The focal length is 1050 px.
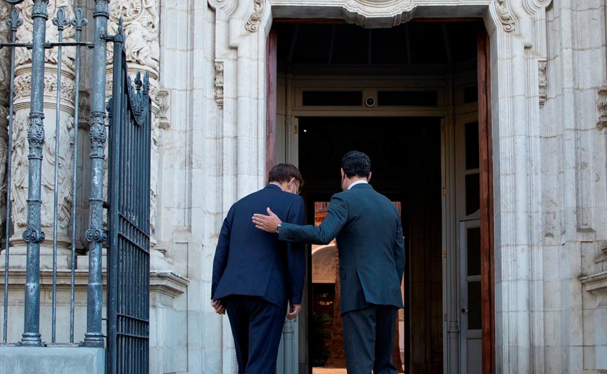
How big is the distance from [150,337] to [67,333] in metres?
0.73

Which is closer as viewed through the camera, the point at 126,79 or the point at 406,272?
the point at 126,79

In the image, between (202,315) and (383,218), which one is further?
(202,315)

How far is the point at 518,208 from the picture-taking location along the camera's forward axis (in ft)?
33.4

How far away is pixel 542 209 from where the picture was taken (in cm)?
1019

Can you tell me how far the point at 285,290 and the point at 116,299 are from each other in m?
1.15

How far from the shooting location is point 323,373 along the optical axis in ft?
75.4

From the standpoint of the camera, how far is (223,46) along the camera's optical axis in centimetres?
1049

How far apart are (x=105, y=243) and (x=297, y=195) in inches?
54.2

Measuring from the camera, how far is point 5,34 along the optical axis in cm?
1055

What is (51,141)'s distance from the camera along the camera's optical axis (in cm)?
950

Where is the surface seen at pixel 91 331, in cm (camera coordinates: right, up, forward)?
(-133, -91, 662)

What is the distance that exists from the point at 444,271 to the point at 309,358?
2851mm

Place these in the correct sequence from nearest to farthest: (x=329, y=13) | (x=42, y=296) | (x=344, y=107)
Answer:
(x=42, y=296) < (x=329, y=13) < (x=344, y=107)

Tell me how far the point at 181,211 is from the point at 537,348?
3.66 meters

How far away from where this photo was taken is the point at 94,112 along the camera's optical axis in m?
6.84

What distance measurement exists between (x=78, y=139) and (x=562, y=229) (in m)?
4.81

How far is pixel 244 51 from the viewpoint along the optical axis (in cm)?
1046

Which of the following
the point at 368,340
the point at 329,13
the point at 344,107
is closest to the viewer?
the point at 368,340

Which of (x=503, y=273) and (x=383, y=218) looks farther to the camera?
(x=503, y=273)

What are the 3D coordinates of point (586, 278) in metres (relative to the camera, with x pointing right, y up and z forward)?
(2.65, -0.86, 9.73)

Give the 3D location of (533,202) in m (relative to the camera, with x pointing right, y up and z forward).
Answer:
(2.25, -0.15, 10.19)

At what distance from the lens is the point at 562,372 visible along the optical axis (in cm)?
988
